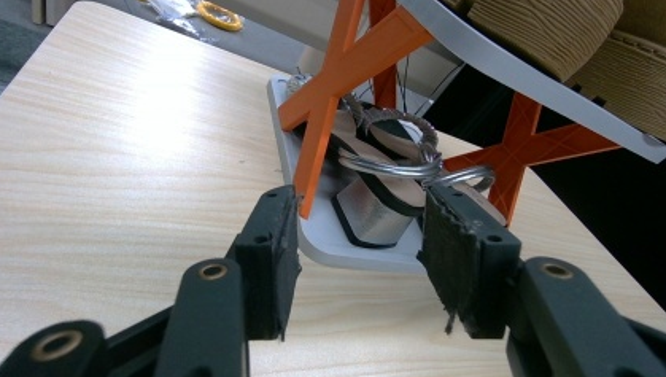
1. Let me know the depth of the point at (611, 194). I need it in centimetres.
114.5 centimetres
2. Estimate how far from the lens the point at (344, 236) is. I need it in centimetres.
26.7 centimetres
3. Could you figure out which of the point at (240, 161) and the point at (115, 193) is farther away?
the point at (240, 161)
